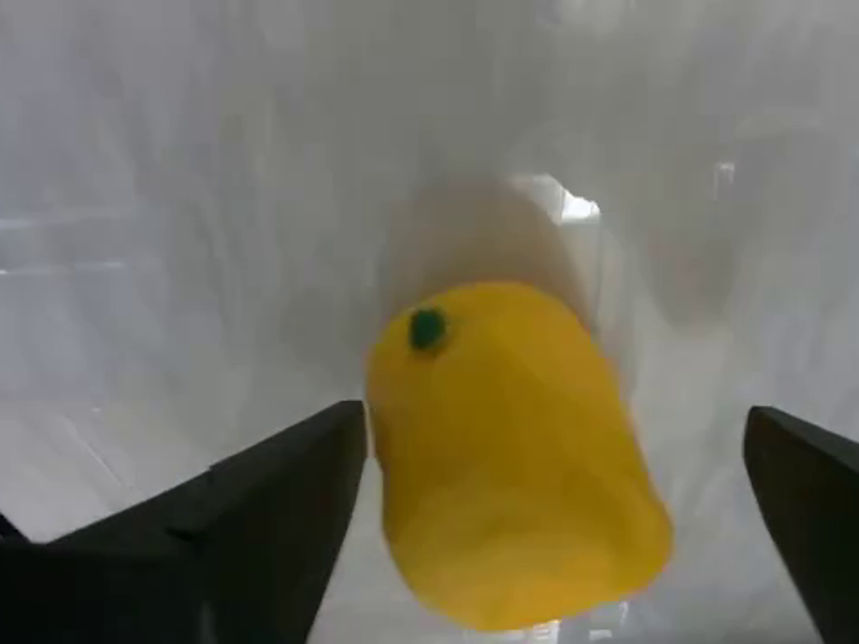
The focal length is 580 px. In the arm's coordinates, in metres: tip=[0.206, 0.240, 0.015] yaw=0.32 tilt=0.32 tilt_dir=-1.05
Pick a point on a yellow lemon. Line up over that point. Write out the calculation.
Yellow lemon: at (527, 521)
Spot straight below the gripper: (562, 424)
Gap right in the image: about -0.009 m
Gap up in the image: about 0.001 m
Image right, in the arm's axes = (cos(yaw), sin(yaw)) = (cos(0.32), sin(0.32)) = (0.949, 0.315)
Image up, in the arm's axes = (-sin(yaw), cos(yaw)) = (-0.315, 0.949)
Move = gap right * image right + gap up * image up = -0.009 * (0.949, 0.315) + 0.001 * (-0.315, 0.949) = (-0.009, -0.002) m
Target = tip + move = (0.206, 0.240) + (-0.009, -0.002) = (0.197, 0.238) m
Length of the move = sqrt((-0.009)^2 + (-0.002)^2) = 0.009 m
Lined up before the move (within 0.02 m)? 0.009 < 0.02, so yes
